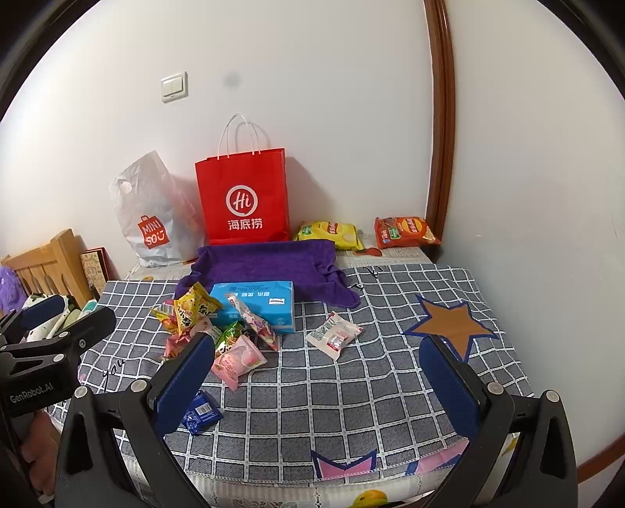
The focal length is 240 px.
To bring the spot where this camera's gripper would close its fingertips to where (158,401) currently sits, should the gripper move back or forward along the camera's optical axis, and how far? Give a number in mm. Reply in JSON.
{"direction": "back", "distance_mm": 73}

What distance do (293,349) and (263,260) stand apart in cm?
29.6

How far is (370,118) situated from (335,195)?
0.262 m

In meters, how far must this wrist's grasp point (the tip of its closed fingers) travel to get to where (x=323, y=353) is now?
0.259

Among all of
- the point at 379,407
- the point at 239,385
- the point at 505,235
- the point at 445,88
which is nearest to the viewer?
the point at 379,407

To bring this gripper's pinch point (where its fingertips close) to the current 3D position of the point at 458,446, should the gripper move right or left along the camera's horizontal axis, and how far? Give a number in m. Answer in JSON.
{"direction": "right", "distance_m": 0.180}

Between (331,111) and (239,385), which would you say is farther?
(331,111)

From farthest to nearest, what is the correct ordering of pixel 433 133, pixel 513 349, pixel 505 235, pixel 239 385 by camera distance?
pixel 433 133
pixel 505 235
pixel 513 349
pixel 239 385

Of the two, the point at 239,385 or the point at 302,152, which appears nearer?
the point at 239,385

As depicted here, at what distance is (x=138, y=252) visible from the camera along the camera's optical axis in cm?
57.2

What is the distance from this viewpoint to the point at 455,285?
0.513 m

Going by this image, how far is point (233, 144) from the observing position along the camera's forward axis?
0.596m

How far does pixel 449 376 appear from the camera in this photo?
0.242 ft

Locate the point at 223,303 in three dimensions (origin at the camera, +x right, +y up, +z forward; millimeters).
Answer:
(-159, -64, 383)

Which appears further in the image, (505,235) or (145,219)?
(145,219)

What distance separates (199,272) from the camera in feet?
1.667

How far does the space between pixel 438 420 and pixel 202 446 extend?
31.0cm

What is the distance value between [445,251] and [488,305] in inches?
10.44

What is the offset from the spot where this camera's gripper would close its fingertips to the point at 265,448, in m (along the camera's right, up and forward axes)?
(-0.065, -0.187, 0.099)

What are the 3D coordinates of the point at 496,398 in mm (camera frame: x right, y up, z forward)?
(59, -43, 53)

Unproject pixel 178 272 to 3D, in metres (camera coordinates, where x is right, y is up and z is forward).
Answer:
(-0.375, -0.018, 0.576)

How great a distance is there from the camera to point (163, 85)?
17.82 inches

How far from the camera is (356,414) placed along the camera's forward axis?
269 millimetres

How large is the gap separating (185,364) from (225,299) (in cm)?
33.2

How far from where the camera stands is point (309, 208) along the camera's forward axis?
0.720 metres

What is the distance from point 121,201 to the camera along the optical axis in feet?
1.552
